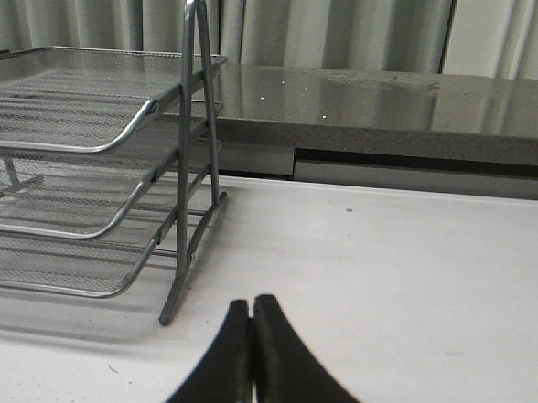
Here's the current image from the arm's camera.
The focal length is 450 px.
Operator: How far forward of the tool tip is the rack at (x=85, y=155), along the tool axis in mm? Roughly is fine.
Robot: 215
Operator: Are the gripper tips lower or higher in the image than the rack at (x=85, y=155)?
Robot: lower
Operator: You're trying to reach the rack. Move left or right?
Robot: left
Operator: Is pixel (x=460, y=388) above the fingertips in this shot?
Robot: no
